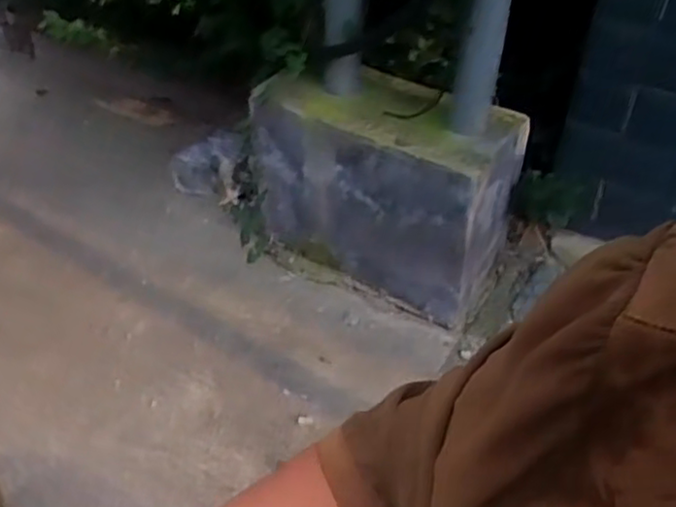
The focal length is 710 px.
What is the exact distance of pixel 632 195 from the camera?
1.893 metres

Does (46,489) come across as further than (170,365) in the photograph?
No

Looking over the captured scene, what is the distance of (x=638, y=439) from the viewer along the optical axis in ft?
0.705

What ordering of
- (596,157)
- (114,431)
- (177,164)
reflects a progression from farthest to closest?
(177,164) → (596,157) → (114,431)

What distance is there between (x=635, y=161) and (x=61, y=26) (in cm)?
154.0

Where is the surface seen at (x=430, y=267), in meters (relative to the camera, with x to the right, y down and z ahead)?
(0.223, 0.034, 1.698)

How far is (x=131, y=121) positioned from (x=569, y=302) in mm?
2623

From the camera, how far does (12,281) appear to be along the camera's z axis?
6.613 feet

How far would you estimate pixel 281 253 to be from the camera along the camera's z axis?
193.6 cm

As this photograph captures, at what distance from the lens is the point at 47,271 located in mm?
2068

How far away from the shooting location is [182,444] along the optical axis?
1.598 m

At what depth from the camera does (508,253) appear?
1942mm

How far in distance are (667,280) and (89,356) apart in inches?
69.95

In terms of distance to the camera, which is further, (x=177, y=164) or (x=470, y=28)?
(x=177, y=164)

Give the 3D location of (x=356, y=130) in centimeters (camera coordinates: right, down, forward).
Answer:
(4.3, -28.0, 160.6)

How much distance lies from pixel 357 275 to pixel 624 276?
1633 mm

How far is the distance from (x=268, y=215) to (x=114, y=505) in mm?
822

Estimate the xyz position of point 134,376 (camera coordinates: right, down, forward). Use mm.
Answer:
(-503, 303, 1743)

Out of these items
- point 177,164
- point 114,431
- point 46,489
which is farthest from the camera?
point 177,164

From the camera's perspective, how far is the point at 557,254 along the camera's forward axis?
1.959 m

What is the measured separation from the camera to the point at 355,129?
161.1 cm

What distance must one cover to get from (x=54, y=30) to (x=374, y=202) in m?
1.005

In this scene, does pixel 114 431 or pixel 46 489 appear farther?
pixel 114 431
